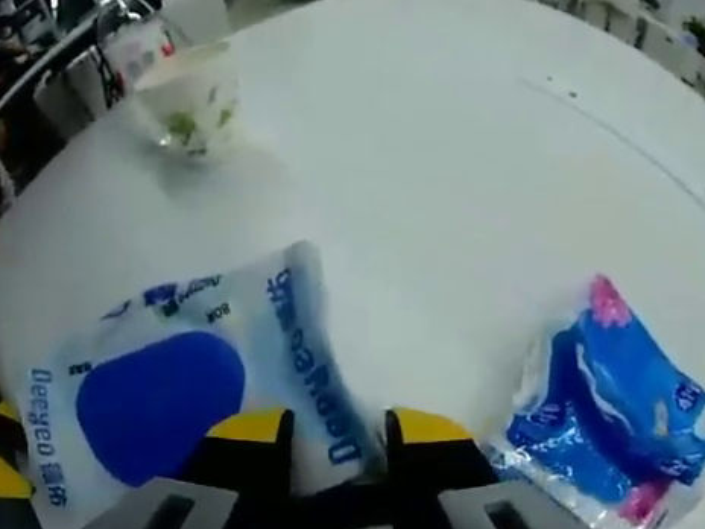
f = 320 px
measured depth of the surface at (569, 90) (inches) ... 10
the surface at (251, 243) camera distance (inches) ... 7
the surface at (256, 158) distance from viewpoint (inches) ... 9
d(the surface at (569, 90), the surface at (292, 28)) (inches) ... 16
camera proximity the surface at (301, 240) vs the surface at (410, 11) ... surface at (301, 240)
